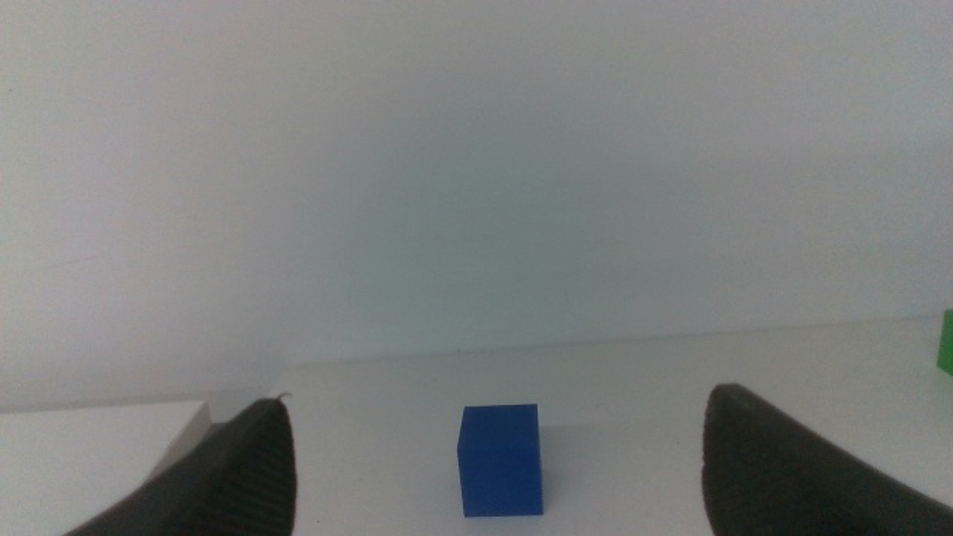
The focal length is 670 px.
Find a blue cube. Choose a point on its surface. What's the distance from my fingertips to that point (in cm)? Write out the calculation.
Where the fingertips would meet: pixel (498, 444), depth ≈ 11.9 cm
Blue cube: pixel (499, 460), depth ≈ 41.3 cm
Forward = object depth − fingertip depth = 41.3 − 11.9 = 29.4 cm
Right of the fingertips ≈ 1.1 cm
Down from the fingertips ≈ 8.7 cm
Distance = √(forward² + right² + down²) = √(29.4² + 1.1² + 8.7²) = 30.7 cm
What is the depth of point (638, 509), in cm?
42.9
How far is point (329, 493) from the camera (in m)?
0.473
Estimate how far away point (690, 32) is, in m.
0.567
